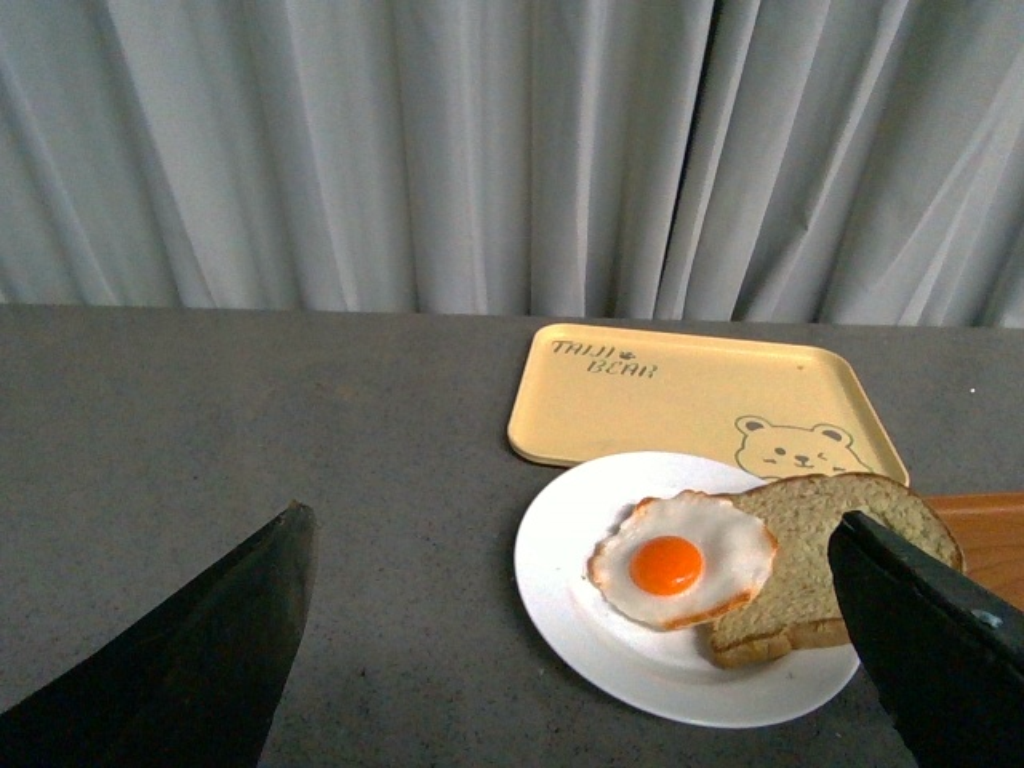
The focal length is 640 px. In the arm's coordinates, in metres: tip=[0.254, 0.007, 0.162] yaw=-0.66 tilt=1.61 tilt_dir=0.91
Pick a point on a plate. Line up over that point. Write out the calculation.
Plate: at (560, 600)
Spot straight below the gripper: below the image
Error right in the image ≈ 0.027 m
Error up in the image ≈ 0.192 m
Image right, in the arm's axes = (cos(yaw), sin(yaw)) = (cos(-0.66), sin(-0.66)) = (0.790, -0.613)
Image up, in the arm's axes = (-sin(yaw), cos(yaw)) = (0.613, 0.790)
Move = error right × image right + error up × image up = 0.027 × (0.790, -0.613) + 0.192 × (0.613, 0.790) = (0.139, 0.135) m
New position = tip + move = (0.254, 0.007) + (0.139, 0.135) = (0.393, 0.142) m
Length of the move = √(0.139² + 0.135²) = 0.194 m
Already lined up (within 0.02 m)? 0.194 ≥ 0.02, so no
